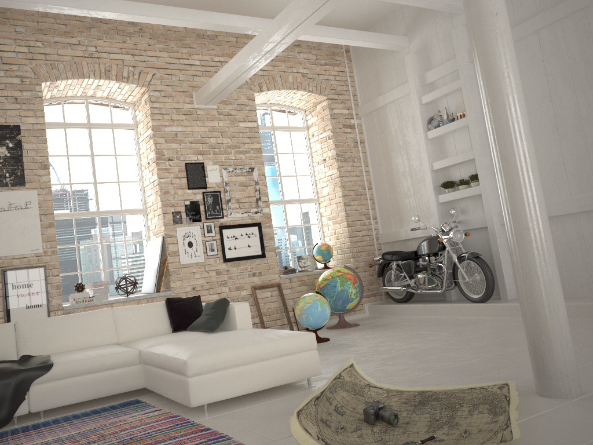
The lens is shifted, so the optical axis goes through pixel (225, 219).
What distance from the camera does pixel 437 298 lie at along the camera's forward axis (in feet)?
25.7

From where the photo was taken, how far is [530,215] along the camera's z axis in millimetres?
3123

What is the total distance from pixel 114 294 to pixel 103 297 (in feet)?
1.60

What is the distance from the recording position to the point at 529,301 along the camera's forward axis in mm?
3126

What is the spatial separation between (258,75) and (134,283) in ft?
12.6

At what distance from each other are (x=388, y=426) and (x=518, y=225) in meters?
1.45

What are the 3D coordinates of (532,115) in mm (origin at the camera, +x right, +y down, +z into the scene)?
(3807, -1299, 6400)

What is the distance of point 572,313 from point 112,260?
18.7 feet

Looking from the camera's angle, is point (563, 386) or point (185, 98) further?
point (185, 98)

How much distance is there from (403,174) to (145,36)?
4.54 meters

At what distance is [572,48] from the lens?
594cm

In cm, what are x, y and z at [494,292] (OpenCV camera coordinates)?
(366, 98, 702)

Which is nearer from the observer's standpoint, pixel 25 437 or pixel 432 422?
pixel 432 422

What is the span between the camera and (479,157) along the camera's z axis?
691 centimetres

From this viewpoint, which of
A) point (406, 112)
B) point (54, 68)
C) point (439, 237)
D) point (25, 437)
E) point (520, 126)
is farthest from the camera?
point (406, 112)

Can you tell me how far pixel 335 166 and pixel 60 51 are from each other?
15.2 ft

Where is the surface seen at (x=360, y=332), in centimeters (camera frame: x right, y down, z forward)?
(177, 147, 675)

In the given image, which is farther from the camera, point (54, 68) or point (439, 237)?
point (439, 237)

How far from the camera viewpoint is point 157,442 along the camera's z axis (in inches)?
125

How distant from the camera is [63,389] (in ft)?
14.0

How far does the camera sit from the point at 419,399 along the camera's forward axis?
3363 millimetres

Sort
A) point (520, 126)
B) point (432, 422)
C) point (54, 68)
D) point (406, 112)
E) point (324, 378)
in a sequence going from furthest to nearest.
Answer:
point (406, 112) > point (54, 68) > point (324, 378) > point (520, 126) > point (432, 422)

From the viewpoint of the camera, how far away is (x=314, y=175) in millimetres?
9223
